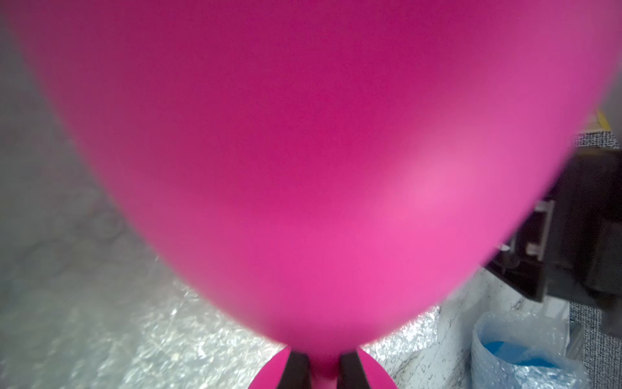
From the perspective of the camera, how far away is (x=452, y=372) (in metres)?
0.25

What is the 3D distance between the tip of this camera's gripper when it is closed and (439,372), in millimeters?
230

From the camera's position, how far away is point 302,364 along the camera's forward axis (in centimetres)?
6.5

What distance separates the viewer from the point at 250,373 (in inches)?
5.33

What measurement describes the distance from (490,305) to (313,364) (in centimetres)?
31.2

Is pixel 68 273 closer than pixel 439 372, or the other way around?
pixel 68 273

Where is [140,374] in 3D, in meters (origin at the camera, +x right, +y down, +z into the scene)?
(-0.090, 0.083, 0.109)

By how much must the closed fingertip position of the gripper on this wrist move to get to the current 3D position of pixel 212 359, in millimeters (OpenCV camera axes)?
(-61, 35, 29)

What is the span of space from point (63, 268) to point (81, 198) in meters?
0.03

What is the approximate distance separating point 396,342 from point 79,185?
23.9 cm

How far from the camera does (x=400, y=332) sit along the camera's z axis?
198 mm

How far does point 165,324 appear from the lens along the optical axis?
0.11m

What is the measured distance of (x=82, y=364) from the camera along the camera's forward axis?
0.322 feet

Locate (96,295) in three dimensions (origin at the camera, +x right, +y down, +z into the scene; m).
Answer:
(-0.101, 0.041, 0.098)

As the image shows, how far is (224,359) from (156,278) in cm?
6.0

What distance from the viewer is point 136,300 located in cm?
10.5

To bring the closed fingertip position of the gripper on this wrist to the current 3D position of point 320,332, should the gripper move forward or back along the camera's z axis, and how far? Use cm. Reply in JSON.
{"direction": "back", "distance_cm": 3.8}

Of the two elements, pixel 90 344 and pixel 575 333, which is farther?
pixel 575 333

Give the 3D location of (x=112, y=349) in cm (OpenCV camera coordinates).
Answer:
(-9.8, 6.7, 10.3)

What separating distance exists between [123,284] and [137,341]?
1.13 inches

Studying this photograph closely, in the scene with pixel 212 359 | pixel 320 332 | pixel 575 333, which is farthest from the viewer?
pixel 575 333

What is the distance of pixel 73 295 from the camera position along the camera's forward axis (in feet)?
0.31

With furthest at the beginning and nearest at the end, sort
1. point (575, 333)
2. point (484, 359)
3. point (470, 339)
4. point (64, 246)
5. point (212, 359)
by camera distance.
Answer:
1. point (575, 333)
2. point (470, 339)
3. point (484, 359)
4. point (212, 359)
5. point (64, 246)

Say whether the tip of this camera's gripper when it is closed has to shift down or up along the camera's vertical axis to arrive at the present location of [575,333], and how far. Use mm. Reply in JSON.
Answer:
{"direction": "down", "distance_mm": 220}

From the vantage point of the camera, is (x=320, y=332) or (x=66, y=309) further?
(x=66, y=309)

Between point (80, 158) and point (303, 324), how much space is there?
0.370 ft

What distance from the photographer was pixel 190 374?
11.9 cm
